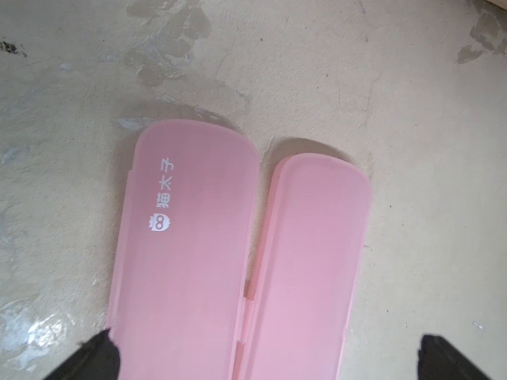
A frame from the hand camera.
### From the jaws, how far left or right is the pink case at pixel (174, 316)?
5.6cm to the left.

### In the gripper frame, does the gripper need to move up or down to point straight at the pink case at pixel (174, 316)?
Down.

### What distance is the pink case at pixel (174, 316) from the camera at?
About 17.9cm.

